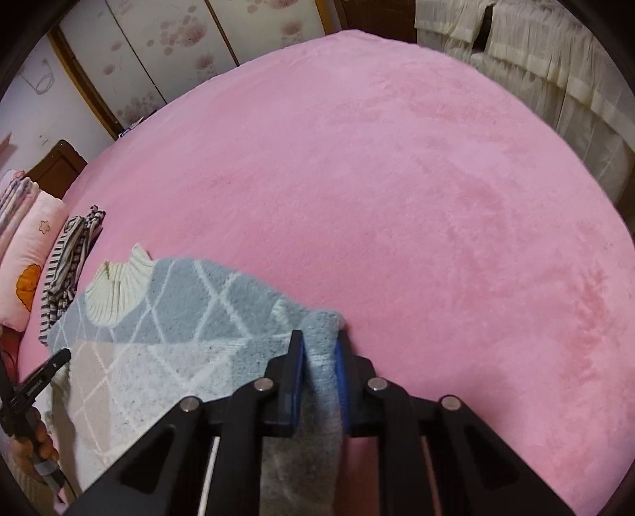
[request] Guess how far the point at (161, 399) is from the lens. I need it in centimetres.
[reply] 12.5 cm
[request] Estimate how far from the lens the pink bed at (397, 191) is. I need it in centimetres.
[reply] 16.0 cm
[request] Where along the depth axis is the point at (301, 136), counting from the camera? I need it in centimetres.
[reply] 23.0 cm
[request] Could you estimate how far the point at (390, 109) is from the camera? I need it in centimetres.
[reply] 21.8 cm
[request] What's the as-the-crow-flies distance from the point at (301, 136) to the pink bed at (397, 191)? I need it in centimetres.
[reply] 13.5 cm
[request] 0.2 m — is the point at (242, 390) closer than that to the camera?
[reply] yes
